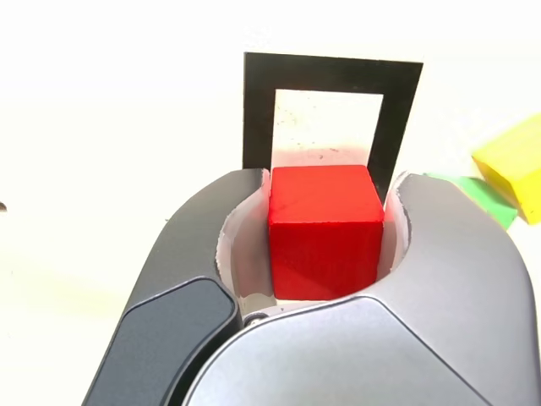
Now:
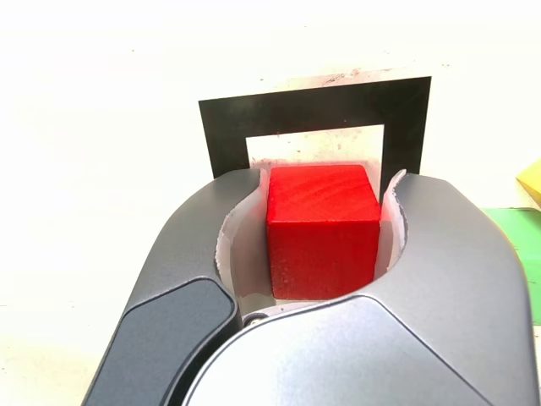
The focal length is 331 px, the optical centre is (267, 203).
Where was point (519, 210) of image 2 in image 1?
[469, 178]
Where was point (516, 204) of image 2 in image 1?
[468, 175]
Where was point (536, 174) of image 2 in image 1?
[484, 152]
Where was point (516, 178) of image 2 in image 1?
[472, 155]
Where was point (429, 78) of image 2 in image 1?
[421, 64]
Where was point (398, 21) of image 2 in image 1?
[403, 17]
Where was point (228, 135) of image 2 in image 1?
[258, 89]
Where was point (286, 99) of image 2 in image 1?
[309, 66]
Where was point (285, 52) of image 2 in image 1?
[315, 28]
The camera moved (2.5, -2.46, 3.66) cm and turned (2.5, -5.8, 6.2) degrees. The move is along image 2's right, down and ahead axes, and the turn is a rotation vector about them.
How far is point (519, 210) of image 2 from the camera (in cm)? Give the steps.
In image 1: (469, 178)
Lens distortion: small
Corrected for the turn = (469, 178) rotated by (-2.5, 5.8, -6.2) degrees = (514, 166)
Disparity in y = 166 − 210 = -44 px
Pixels from centre = 166 − 203 = -37 px
Depth = (focal length × move down − pixels from centre × move ahead) / disparity = (331 × (-2.46) − (-37) × 3.66) / (-44) = (-814.26 − (-135.42)) / (-44) = -678.84 / (-44) = 15.4 cm
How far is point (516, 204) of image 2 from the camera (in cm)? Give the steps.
In image 1: (468, 175)
Lens distortion: small
Corrected for the turn = (468, 175) rotated by (-2.5, 5.8, -6.2) degrees = (512, 163)
Disparity in y = 163 − 204 = -41 px
Pixels from centre = 163 − 203 = -40 px
Depth = (focal length × move down − pixels from centre × move ahead) / disparity = (331 × (-2.46) − (-40) × 3.66) / (-41) = (-814.26 − (-146.4)) / (-41) = -667.86 / (-41) = 16.3 cm
